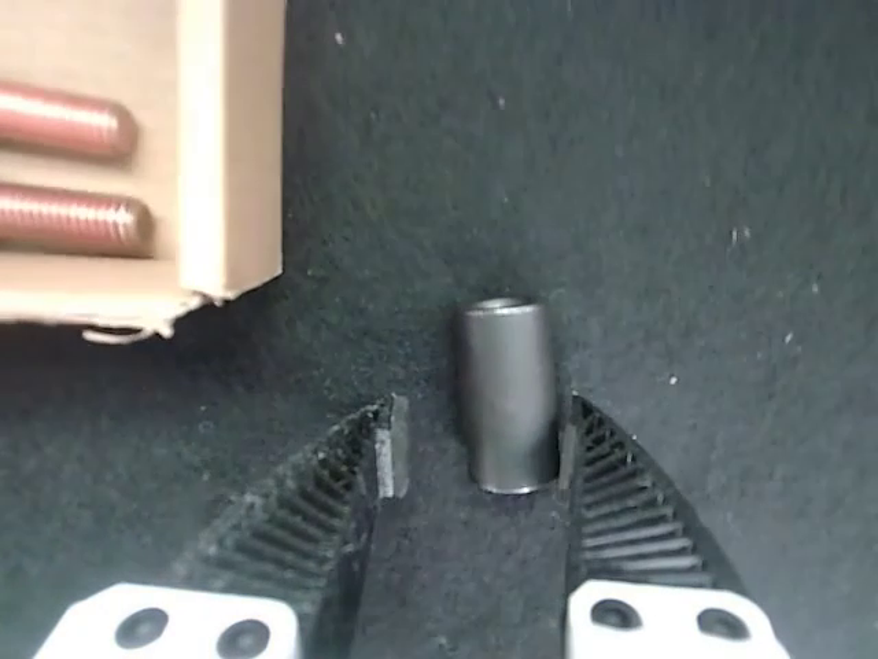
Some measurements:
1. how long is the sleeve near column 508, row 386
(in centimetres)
4.2
